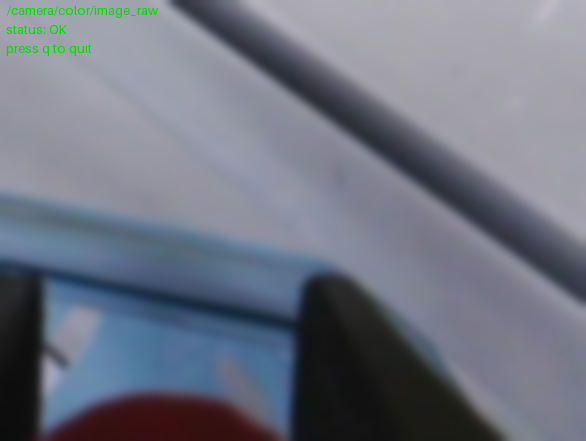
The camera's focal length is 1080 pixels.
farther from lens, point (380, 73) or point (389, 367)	Point (380, 73)
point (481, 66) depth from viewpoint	195 mm
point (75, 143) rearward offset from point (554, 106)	333 mm
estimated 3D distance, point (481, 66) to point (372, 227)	35 mm
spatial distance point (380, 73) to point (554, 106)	30 mm
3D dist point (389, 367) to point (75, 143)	441 mm
